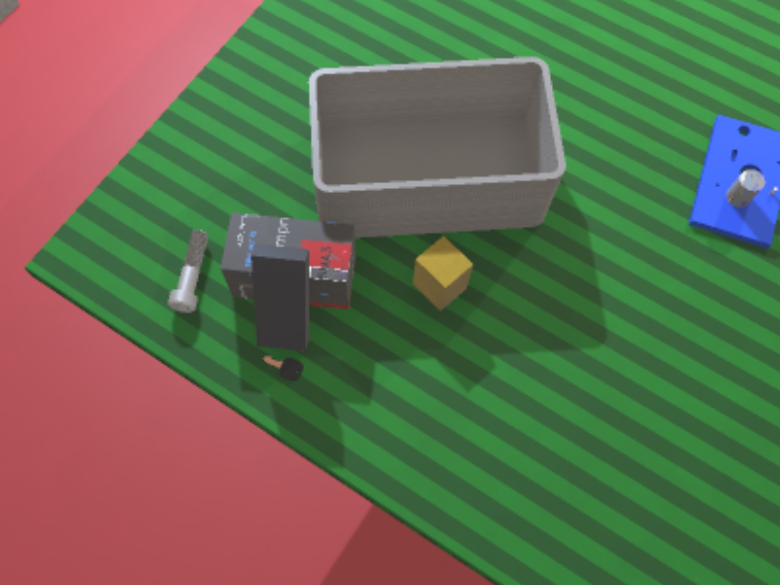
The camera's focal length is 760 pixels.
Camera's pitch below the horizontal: 66 deg
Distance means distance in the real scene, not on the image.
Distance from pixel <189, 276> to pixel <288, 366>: 6 inches
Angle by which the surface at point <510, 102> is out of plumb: 0 deg
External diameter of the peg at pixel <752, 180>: 1 inch
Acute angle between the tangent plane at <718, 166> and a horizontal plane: 1 deg
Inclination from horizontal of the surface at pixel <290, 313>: 62 deg
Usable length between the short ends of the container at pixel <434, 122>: 10 inches
